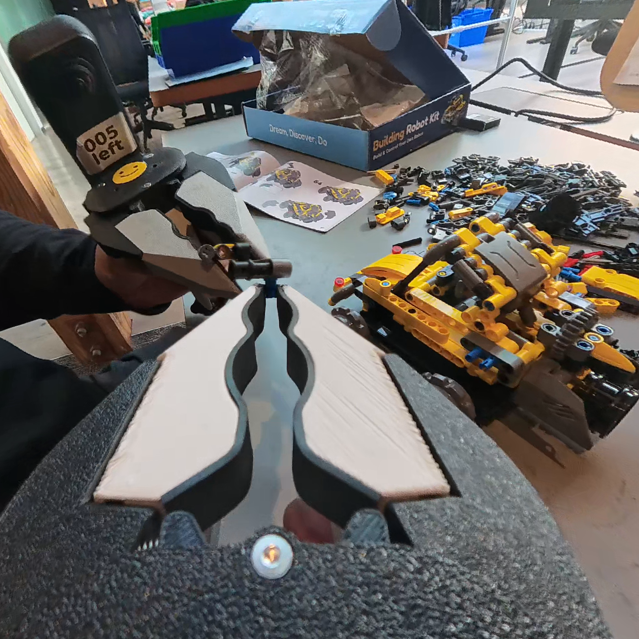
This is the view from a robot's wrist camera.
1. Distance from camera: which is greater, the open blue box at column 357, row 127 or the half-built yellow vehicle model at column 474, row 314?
open blue box
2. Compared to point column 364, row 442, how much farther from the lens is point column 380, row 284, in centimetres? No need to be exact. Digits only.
18
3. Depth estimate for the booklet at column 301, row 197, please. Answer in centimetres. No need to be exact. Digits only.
48
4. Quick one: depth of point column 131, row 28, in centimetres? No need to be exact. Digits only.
297
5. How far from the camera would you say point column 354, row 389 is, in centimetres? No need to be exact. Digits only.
9
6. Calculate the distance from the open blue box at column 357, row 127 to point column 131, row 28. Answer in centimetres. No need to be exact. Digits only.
371
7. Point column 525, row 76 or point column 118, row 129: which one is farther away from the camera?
point column 525, row 76
